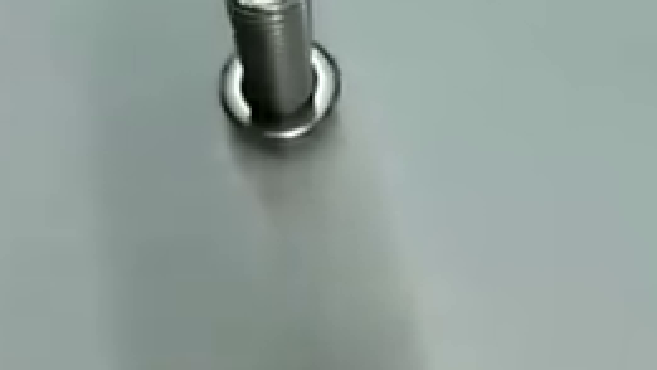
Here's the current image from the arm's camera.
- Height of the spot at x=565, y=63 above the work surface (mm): 0
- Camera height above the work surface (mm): 158
